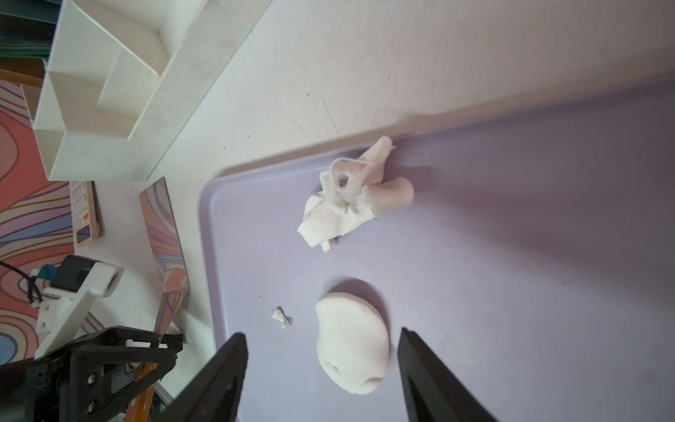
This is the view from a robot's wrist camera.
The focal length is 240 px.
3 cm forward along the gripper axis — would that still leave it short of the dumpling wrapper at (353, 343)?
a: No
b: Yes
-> b
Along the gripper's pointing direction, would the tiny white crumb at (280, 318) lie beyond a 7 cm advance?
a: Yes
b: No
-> a
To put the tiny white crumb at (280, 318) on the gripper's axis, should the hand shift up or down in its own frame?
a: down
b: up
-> a
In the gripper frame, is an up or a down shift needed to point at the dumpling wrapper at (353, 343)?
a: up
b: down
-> b
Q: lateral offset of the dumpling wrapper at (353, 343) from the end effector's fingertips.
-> Right by 1.8 cm
